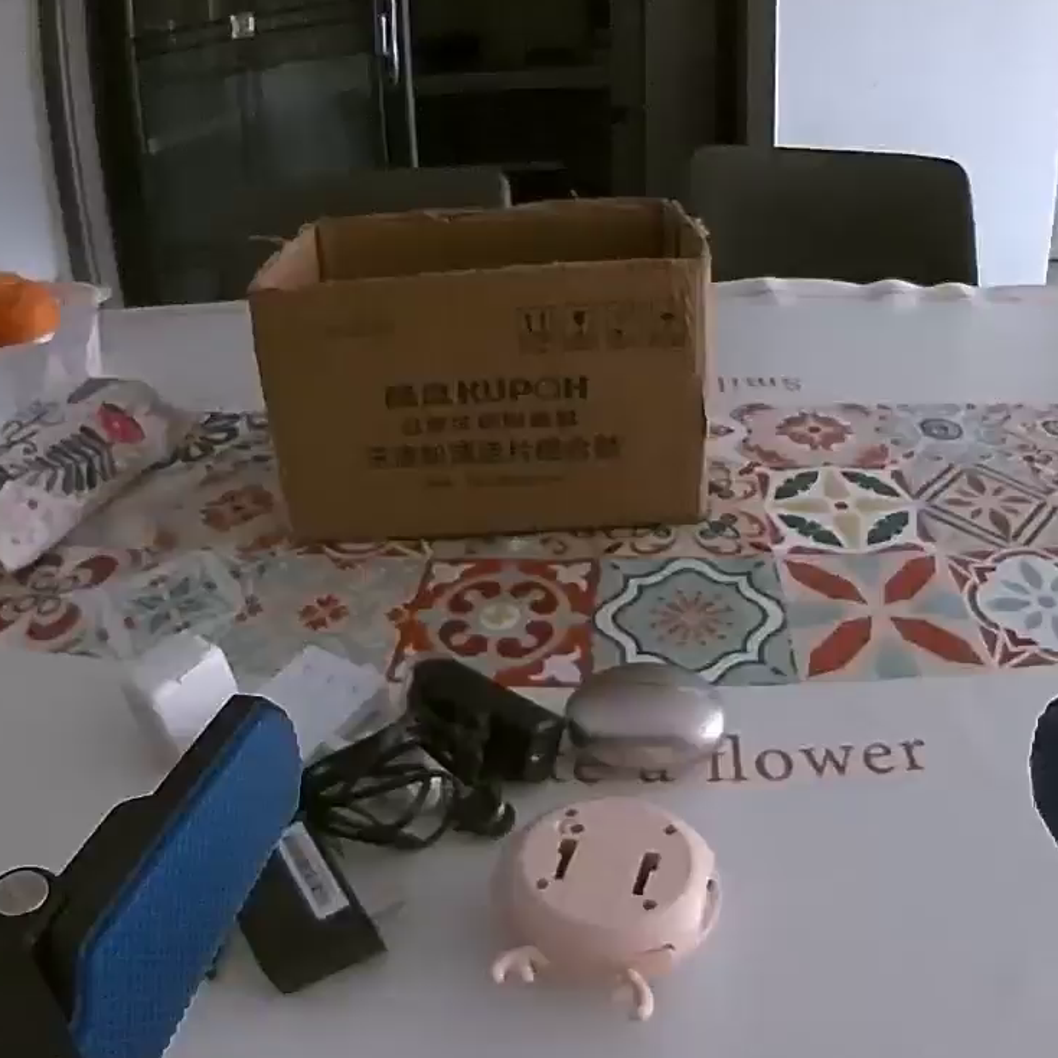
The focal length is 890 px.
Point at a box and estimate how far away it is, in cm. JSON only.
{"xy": [492, 375], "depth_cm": 42.5}
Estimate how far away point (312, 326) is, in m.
0.402
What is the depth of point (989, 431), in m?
0.589
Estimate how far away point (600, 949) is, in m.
0.226
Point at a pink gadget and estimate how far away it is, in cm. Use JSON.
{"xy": [607, 881], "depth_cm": 24.5}
